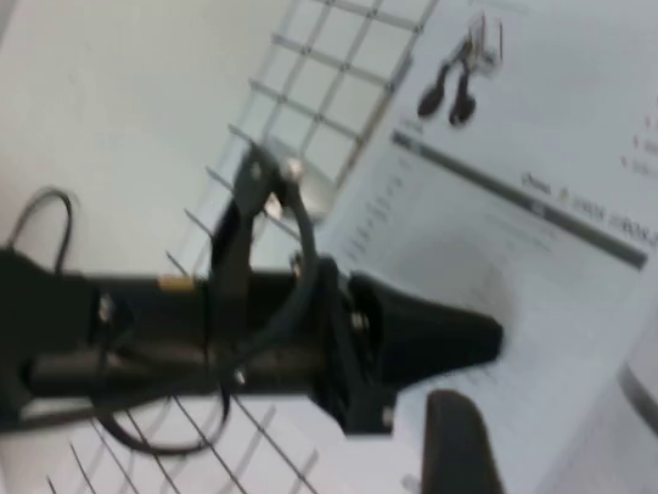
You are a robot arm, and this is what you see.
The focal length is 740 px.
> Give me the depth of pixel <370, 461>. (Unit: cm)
Pixel <370, 461> sits about 42.2 centimetres away.
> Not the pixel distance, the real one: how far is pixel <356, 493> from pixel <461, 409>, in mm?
roughly 336 millimetres
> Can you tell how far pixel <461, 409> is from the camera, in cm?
The camera is 10.9 centimetres from pixel <461, 409>.
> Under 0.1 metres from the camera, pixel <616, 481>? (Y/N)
N
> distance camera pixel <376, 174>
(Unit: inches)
The camera is 18.3 inches from pixel <376, 174>.
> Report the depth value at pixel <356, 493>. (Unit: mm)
About 424 millimetres.
